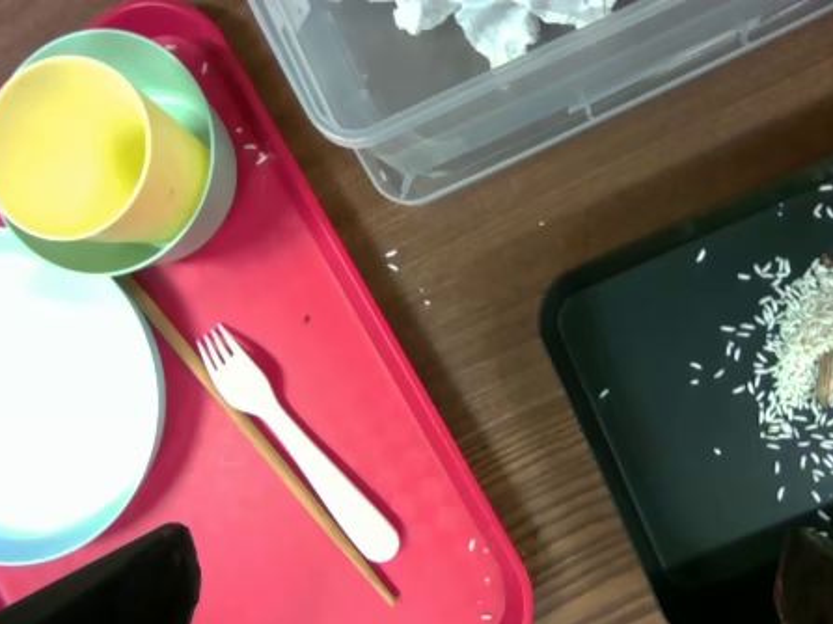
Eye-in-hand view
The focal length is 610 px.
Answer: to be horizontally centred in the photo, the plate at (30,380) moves right.
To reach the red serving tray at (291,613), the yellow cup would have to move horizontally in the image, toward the right.
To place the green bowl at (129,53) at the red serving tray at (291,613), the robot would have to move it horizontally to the right in the image.
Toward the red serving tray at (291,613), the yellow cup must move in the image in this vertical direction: down.
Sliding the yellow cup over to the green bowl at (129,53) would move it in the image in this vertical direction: up.
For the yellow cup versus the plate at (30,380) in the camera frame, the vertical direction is up.
